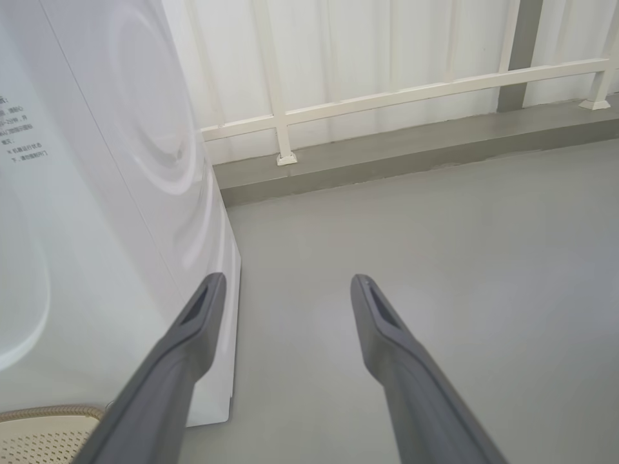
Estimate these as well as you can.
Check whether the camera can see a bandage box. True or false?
false

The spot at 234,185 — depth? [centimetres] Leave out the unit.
109.7

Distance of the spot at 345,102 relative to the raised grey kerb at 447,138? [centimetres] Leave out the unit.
38.1

